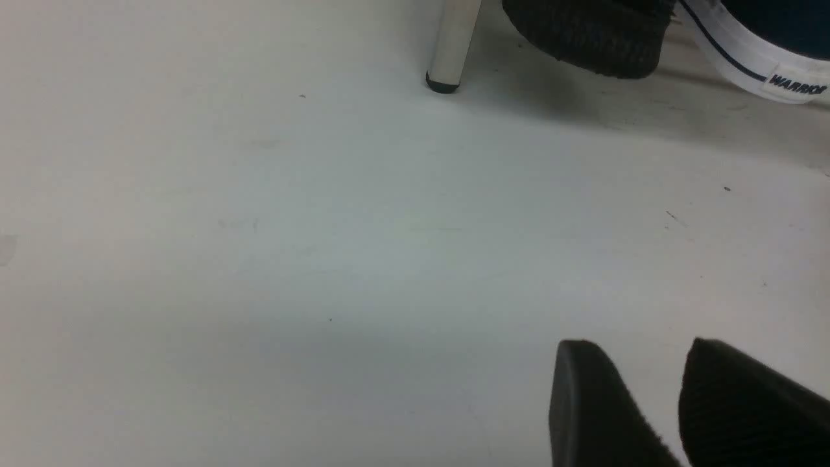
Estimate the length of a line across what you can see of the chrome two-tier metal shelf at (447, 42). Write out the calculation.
Real span ≈ 2.1 cm
Edge pixels: (436, 40), (468, 48)
Span in the image = √((468 - 436)² + (48 - 40)²) = 33 px
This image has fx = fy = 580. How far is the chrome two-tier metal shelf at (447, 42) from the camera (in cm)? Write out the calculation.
Depth = focal length · real span / span in the image = 580 · 2.1 / 33 = 36.9 cm
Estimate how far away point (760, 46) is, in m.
0.297
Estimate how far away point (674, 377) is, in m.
0.270
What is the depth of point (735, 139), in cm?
43.5
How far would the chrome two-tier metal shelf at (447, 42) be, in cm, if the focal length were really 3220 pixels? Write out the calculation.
Depth = focal length · real span / span in the image = 3220 · 2.1 / 33 = 204.9 cm
